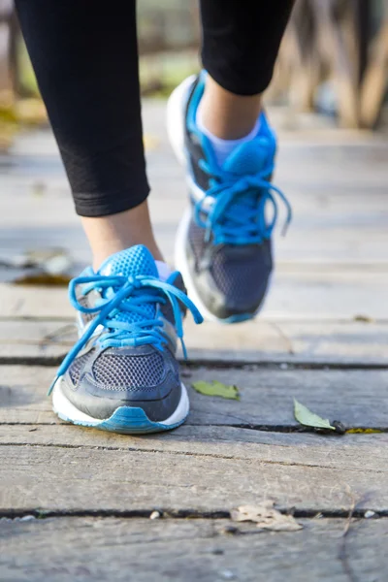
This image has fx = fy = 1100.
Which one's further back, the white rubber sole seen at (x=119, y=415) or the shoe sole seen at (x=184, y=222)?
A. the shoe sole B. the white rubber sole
A.
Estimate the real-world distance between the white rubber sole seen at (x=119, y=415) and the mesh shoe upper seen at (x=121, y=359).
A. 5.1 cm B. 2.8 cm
A.
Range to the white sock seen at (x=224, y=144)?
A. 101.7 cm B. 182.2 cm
A.
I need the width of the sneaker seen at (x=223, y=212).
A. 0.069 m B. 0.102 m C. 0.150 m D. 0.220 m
B.
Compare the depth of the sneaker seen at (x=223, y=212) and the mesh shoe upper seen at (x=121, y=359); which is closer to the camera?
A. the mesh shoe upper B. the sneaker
A.
